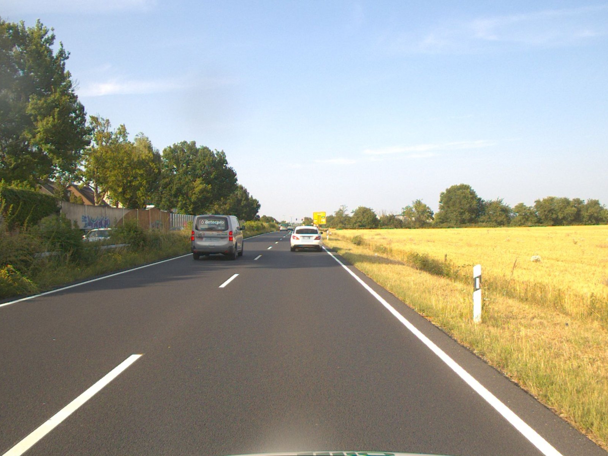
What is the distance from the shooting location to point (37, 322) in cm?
954

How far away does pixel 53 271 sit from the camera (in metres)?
14.4

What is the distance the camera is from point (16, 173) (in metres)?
48.5

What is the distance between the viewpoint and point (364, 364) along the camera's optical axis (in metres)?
6.77

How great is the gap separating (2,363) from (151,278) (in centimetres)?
1034

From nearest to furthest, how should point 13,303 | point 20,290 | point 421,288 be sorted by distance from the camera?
point 13,303
point 20,290
point 421,288

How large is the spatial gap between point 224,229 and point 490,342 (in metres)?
18.1

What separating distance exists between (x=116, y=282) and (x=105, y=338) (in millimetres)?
7966

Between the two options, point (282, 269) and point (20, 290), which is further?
point (282, 269)

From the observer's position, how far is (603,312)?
44.8 feet

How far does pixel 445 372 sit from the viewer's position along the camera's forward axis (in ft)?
21.0

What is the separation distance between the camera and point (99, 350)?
294 inches

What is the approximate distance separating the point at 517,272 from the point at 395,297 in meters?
10.9

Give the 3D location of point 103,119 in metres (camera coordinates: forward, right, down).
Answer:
(74.80, -24.35, -12.55)

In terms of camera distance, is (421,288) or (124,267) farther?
(124,267)

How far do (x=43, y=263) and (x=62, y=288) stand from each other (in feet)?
5.86

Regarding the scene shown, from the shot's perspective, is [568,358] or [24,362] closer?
[24,362]

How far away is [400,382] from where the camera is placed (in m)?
6.07

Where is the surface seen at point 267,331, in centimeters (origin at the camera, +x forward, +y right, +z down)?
(883, -52, 141)

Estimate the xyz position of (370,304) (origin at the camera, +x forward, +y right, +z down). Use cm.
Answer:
(1198, 131, 142)

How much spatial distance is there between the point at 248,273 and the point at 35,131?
109 ft

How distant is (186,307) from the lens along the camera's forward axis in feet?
37.0

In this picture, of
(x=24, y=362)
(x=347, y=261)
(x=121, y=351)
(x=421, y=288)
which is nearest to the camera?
(x=24, y=362)
